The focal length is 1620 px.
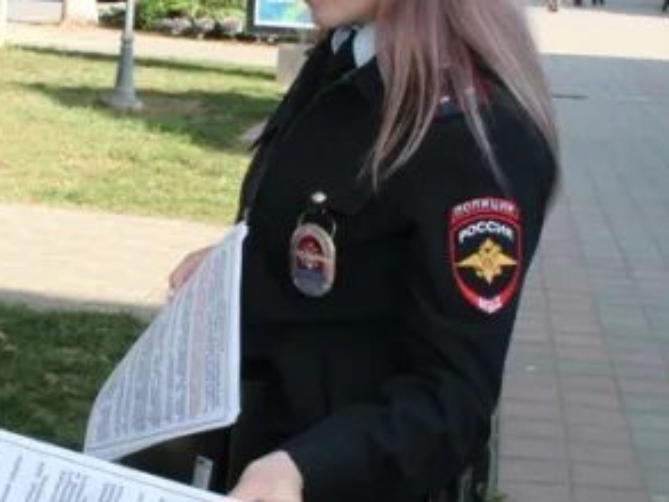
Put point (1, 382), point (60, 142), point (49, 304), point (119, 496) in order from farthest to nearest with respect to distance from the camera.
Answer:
point (60, 142)
point (49, 304)
point (1, 382)
point (119, 496)

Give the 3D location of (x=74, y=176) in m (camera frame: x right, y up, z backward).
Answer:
(-1.80, 0.52, -11.14)

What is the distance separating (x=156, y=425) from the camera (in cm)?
206

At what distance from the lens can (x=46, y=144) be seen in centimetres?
1263

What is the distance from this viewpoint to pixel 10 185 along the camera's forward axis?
10.6m

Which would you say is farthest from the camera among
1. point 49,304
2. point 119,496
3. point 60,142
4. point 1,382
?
point 60,142

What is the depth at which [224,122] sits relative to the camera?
15.0 metres

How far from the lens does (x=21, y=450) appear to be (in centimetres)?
169

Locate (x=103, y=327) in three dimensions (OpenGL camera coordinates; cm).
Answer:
(-97, -32, -677)

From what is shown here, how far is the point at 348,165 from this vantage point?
195 cm

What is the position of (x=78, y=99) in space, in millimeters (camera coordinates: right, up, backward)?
(-2509, 1495, -15793)

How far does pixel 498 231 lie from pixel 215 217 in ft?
26.7

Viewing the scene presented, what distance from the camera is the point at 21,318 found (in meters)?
6.79

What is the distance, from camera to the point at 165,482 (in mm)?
1781

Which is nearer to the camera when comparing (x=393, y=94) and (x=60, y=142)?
(x=393, y=94)

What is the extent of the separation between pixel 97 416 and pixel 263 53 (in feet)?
72.8

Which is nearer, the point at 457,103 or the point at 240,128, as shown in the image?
the point at 457,103

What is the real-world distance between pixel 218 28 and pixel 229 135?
42.7 ft

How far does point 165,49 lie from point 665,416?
720 inches

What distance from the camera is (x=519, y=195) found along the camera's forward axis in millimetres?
1943

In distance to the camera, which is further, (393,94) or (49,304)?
(49,304)

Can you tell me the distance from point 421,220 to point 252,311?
28 cm

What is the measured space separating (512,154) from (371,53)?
21 centimetres
